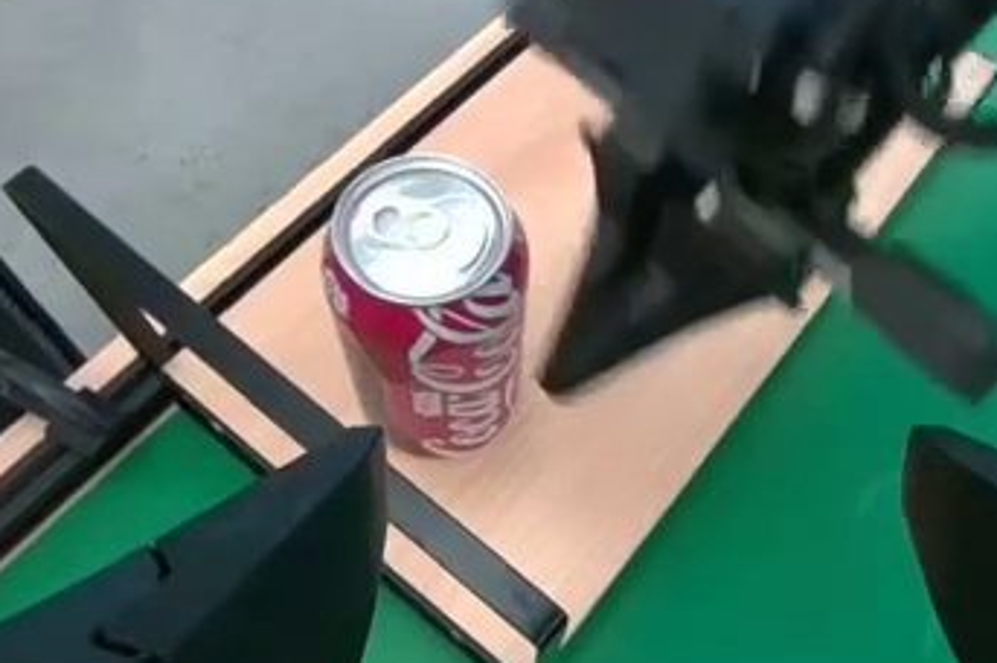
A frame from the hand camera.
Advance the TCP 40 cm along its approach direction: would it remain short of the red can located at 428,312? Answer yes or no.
no
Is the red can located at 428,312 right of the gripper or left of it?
left
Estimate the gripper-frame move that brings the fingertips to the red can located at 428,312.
left by 5.2 cm, then down by 4.6 cm, then forward by 17.6 cm
